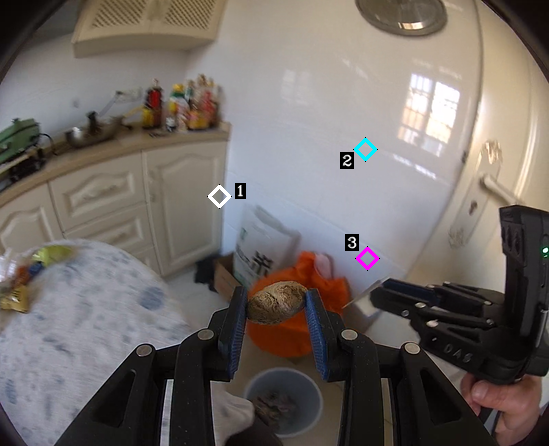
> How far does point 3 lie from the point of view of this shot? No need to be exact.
Looks like 657 mm.
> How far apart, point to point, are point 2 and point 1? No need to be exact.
It comes to 758 mm.
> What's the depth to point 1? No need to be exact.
1068 mm.
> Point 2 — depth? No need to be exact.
540 mm from the camera.
